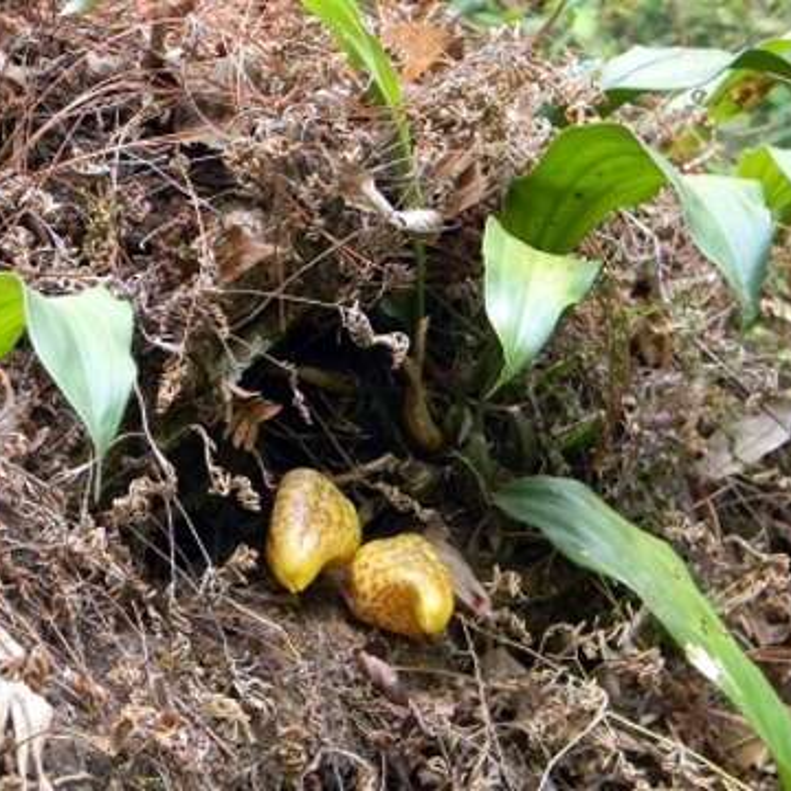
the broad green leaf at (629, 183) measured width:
4.8 centimeters
